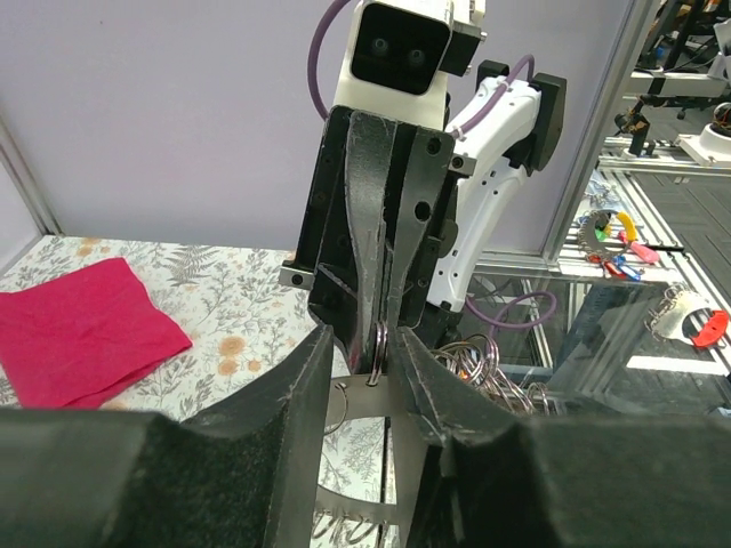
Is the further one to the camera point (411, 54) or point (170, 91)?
point (170, 91)

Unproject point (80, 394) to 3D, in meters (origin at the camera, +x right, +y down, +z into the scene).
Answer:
(-0.385, 0.153, 0.587)

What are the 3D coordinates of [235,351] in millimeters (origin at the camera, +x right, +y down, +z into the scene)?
(-202, 108, 677)

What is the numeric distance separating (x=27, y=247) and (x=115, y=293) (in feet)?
0.946

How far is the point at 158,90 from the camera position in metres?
0.727

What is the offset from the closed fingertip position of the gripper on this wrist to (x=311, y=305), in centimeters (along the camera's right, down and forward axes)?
(-2.5, -0.6, 7.3)

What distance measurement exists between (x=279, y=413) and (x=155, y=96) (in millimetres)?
813

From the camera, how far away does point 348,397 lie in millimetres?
154

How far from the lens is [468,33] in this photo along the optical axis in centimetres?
20.2

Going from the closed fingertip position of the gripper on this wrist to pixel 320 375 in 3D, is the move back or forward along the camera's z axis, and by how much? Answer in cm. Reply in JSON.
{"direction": "back", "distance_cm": 4.0}

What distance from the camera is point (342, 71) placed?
0.216 m

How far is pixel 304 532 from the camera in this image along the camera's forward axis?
86mm

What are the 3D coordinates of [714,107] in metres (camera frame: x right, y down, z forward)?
(0.964, -0.481, 1.224)

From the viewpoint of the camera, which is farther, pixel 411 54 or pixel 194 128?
pixel 194 128

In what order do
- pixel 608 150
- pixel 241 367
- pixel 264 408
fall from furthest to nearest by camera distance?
pixel 608 150 > pixel 241 367 > pixel 264 408

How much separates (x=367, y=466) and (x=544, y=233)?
55.2cm

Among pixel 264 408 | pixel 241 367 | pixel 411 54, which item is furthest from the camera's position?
pixel 241 367

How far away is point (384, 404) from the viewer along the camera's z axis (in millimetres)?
155

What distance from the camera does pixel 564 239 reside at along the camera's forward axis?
0.836 metres

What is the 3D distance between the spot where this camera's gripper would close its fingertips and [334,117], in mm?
113

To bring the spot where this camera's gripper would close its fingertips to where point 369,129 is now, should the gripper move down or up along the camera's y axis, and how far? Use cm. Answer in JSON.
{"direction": "up", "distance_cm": 8.7}

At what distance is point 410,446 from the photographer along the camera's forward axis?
74 mm

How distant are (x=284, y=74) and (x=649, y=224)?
828mm

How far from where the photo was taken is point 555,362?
0.680 meters

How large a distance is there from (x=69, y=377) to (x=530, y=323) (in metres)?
0.688

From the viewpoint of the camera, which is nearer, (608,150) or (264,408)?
(264,408)

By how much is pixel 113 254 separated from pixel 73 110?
0.259 m
